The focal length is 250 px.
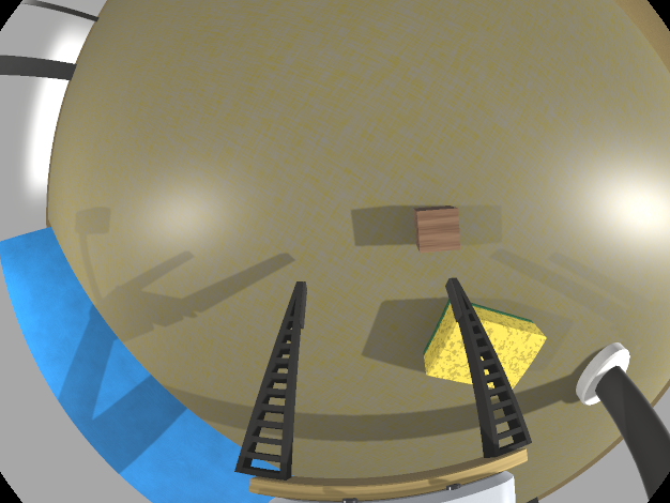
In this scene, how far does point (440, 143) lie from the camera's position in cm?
16.3

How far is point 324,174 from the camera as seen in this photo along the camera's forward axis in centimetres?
18.8

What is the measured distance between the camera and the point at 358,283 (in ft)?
0.668

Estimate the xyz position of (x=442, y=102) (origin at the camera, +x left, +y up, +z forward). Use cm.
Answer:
(-8.1, 11.3, 15.3)

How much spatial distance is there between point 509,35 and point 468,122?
0.354 ft

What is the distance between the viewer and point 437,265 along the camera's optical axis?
186 millimetres

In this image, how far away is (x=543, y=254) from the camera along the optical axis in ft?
0.528

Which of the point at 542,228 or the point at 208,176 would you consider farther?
the point at 208,176

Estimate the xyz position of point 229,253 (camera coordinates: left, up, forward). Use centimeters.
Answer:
(10.1, -0.2, 22.5)

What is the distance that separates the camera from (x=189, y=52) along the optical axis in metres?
0.182

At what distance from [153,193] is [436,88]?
30.5 centimetres

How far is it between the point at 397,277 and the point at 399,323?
0.043m

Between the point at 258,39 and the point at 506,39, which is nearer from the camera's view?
the point at 506,39

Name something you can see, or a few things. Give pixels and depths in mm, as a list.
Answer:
- sponge [503,334]: 153 mm
- block [437,228]: 154 mm

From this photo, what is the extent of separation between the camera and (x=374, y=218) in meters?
0.188

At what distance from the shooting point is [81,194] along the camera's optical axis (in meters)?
0.282

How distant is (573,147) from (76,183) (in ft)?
2.370
